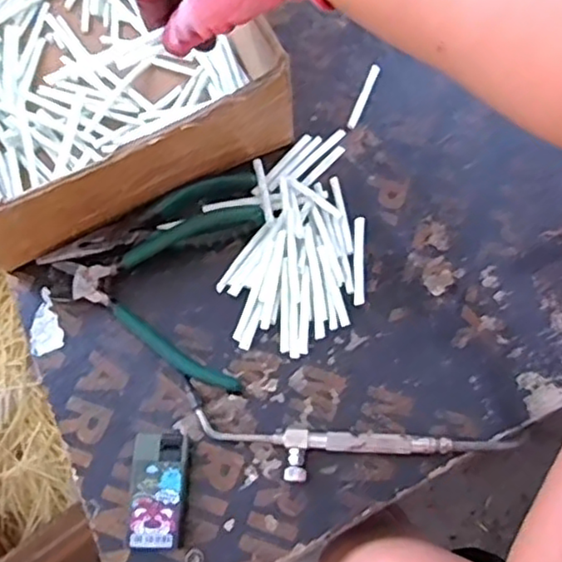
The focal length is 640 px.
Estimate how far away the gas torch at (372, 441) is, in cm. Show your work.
Endpoints: (183, 382), (519, 446)
Physical size: about 21.8 cm
Size in pixels = sqrt((519 - 183)^2 + (446 - 382)^2) = 342 px
Depth = focal length * physical size / size in pixels = 640 * 21.8 / 342 = 40.8 cm
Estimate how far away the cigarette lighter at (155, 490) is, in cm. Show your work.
Endpoints: (165, 431), (157, 550)
Physical size: about 7.5 cm
Size in pixels = sqrt((165 - 157)^2 + (550 - 431)^2) = 119 px
Depth = focal length * physical size / size in pixels = 640 * 7.5 / 119 = 40.3 cm
